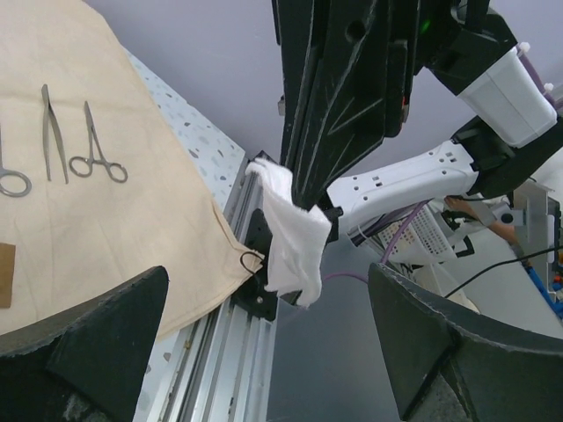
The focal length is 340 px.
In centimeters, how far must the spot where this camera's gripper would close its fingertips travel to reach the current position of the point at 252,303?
31.9

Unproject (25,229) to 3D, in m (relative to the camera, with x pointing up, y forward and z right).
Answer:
(-0.014, 0.305, -0.236)

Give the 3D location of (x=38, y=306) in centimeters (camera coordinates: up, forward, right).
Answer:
(-7.6, 27.8, -20.4)

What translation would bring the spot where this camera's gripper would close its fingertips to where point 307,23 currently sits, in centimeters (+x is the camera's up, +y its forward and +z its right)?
(10.9, 0.2, 1.7)

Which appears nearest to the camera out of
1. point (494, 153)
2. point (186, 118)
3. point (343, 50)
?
point (343, 50)

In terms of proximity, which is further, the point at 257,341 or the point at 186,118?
the point at 186,118

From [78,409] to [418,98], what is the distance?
68.6 cm

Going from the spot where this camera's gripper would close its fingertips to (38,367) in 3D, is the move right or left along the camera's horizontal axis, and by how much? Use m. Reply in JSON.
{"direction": "left", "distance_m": 0.043}

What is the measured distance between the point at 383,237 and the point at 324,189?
0.724 m

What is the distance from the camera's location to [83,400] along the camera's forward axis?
3.32 inches

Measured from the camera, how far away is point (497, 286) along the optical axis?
1690mm

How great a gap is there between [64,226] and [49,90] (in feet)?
0.637

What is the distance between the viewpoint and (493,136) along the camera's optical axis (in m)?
0.437

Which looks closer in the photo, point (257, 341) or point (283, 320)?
point (257, 341)

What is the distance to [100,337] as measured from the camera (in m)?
0.093

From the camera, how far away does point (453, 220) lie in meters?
1.335

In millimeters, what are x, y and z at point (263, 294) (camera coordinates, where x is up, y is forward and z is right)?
(-112, 474, -33)

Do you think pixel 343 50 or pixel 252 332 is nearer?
pixel 343 50

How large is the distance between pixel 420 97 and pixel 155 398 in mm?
629

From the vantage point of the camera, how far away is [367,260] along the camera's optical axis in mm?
814

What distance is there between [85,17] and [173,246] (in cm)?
41.9

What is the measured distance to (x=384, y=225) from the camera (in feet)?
2.631

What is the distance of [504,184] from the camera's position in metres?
0.448

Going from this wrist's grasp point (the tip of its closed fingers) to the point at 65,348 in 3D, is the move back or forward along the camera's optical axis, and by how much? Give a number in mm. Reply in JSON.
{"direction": "back", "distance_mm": 71}

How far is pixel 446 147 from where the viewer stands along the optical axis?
18.00 inches

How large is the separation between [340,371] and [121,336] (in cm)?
47.2

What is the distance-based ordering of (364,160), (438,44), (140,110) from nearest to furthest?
(438,44), (140,110), (364,160)
